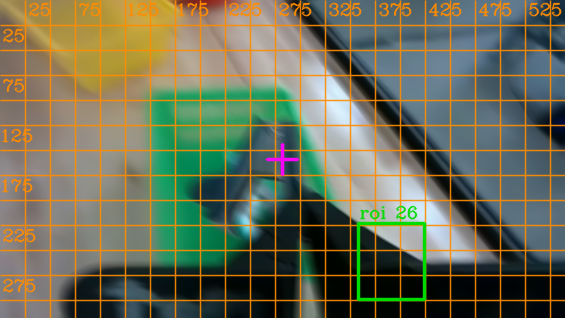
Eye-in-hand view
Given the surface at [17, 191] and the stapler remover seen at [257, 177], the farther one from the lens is the surface at [17, 191].
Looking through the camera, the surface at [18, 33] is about 11.0 in away.
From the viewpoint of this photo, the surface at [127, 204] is 8.6 in away.
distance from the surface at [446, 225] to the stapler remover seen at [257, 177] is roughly 9.1 in
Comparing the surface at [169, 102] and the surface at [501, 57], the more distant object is the surface at [501, 57].
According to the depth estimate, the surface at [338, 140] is 12.2 in from the camera.
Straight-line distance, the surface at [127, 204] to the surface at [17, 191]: 2.9 in.
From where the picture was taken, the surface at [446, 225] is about 11.1 in away.
